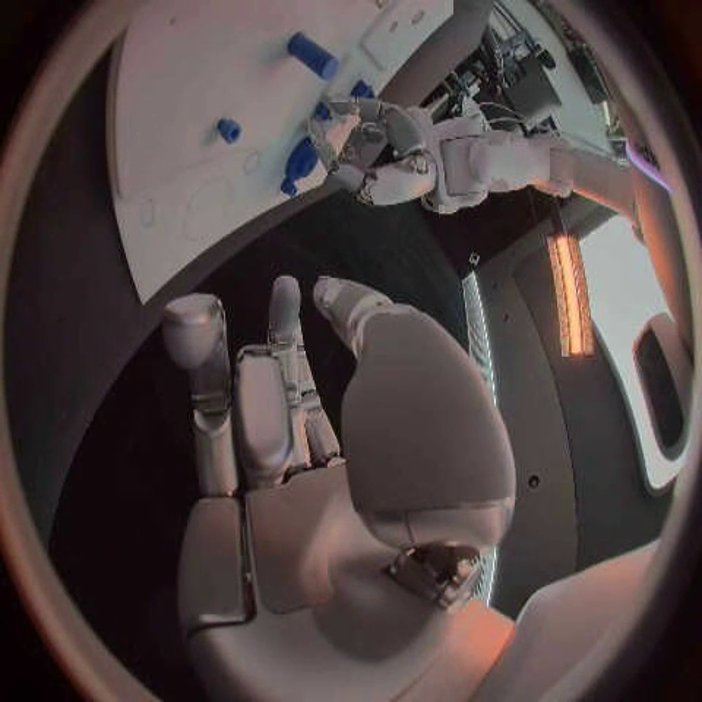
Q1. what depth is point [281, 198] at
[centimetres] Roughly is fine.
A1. Approx. 29 centimetres.

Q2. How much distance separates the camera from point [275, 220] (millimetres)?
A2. Approx. 372 millimetres.

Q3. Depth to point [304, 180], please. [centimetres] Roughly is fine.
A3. Approx. 31 centimetres.

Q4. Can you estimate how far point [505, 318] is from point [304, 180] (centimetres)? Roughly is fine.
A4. Approx. 225 centimetres.

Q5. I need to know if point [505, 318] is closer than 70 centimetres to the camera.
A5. Nope.

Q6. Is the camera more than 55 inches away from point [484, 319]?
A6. Yep.

